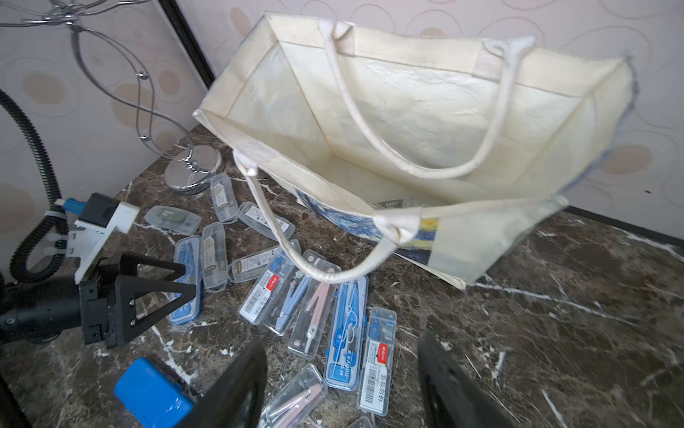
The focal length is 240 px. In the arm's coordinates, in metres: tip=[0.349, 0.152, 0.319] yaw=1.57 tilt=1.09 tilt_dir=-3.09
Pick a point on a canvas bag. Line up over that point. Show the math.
Canvas bag: pixel (385, 113)
Going straight down, the gripper lands at: (362, 384)
Error right in the image ≈ 0.052 m
Error up in the image ≈ 0.300 m
Image right, in the arm's axes = (cos(yaw), sin(yaw)) = (cos(1.57), sin(1.57)) = (0.001, 1.000)
Image up, in the arm's axes = (-sin(yaw), cos(yaw)) = (-1.000, 0.001)
Move = error right × image right + error up × image up = 0.052 × (0.001, 1.000) + 0.300 × (-1.000, 0.001) = (-0.300, 0.052) m
New position = tip + move = (0.349, 0.152) + (-0.300, 0.052) = (0.049, 0.204) m
Length of the move = √((-0.300)² + 0.052²) = 0.304 m
Lined up before moving (within 0.02 m)? 0.304 ≥ 0.02, so no
